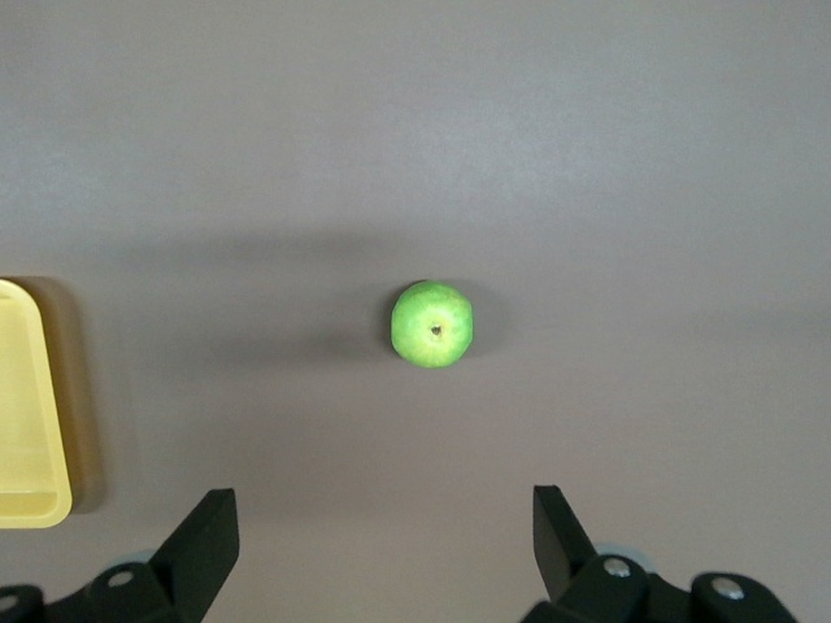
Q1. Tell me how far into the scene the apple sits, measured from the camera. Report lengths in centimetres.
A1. 44

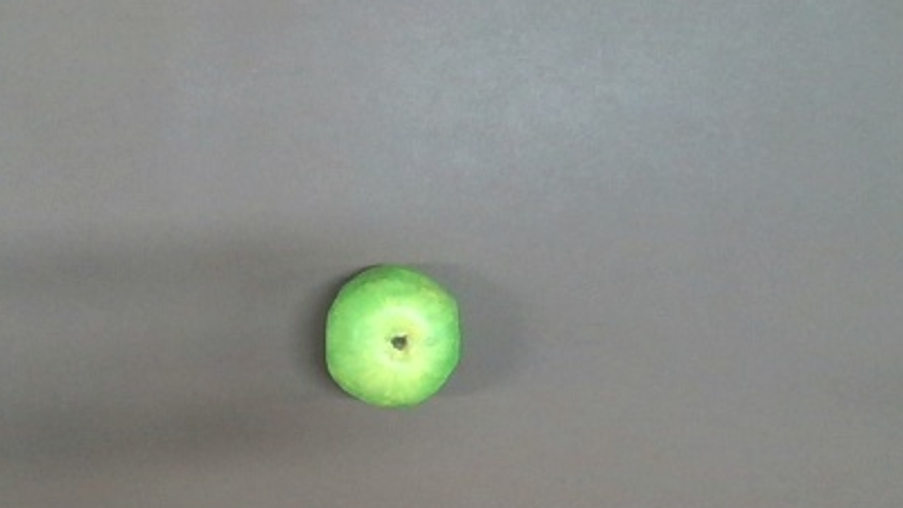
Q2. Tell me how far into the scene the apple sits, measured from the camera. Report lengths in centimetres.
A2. 46

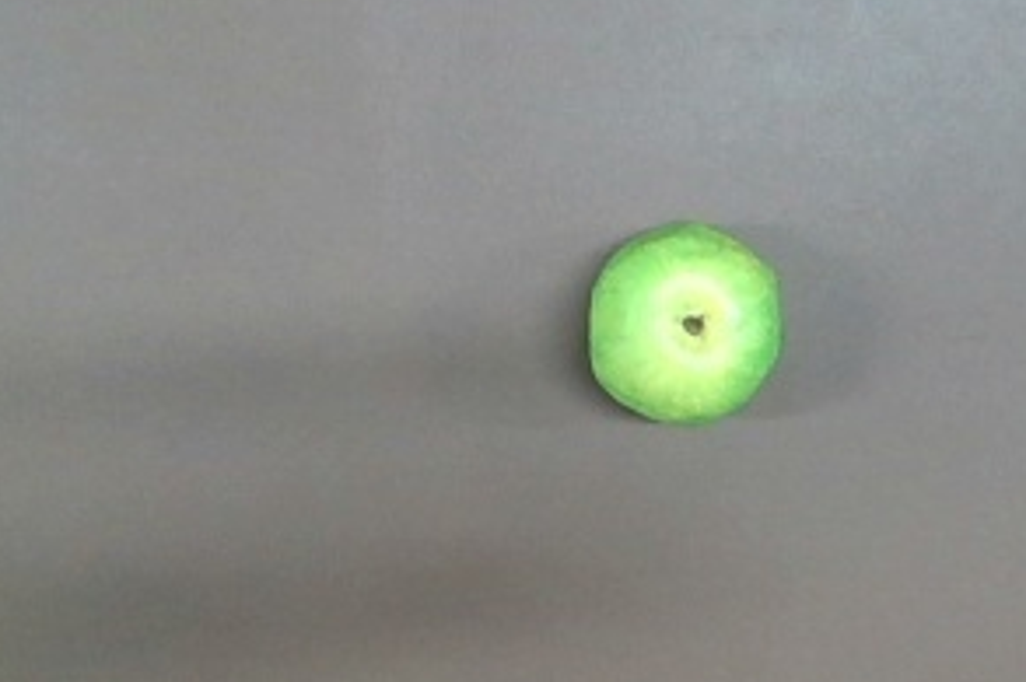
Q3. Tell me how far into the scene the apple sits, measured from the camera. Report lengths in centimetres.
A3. 51

